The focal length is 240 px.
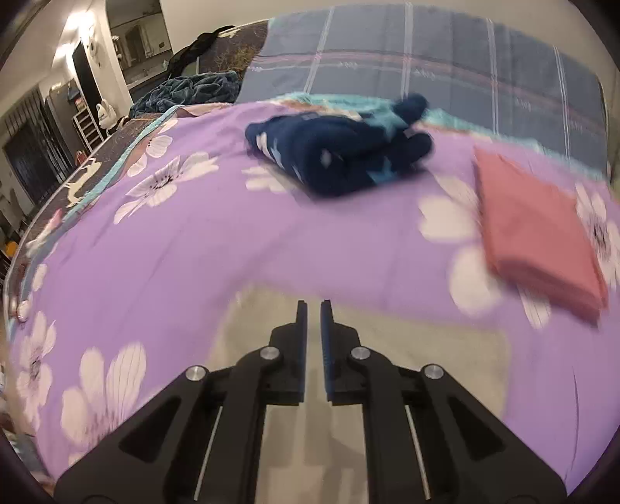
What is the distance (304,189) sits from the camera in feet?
0.942

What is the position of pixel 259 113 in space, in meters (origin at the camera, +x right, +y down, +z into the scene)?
(-0.137, -0.349, 0.553)

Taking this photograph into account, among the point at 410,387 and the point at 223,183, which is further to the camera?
the point at 223,183

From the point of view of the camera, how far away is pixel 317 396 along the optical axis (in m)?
0.140

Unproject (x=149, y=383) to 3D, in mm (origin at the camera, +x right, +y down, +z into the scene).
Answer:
(-146, 125, 152)

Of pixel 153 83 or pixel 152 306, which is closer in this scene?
pixel 152 306

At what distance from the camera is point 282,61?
688 millimetres

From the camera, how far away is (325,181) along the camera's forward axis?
0.259m

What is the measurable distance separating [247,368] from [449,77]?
0.856m

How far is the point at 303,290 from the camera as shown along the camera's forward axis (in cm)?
19.6

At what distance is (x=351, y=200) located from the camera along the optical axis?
0.854ft

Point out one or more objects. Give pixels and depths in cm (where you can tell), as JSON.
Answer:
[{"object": "navy star-patterned garment", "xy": [341, 151], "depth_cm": 24.6}, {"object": "grey checked pillow", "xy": [426, 58], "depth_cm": 52.2}, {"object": "folded pink garment", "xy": [539, 233]}]

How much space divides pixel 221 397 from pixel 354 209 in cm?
21.9

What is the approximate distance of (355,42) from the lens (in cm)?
59.2

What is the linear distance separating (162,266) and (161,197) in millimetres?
179

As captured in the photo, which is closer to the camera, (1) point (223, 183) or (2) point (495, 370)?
(2) point (495, 370)

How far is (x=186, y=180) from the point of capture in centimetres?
37.9

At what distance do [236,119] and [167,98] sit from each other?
23.35 inches
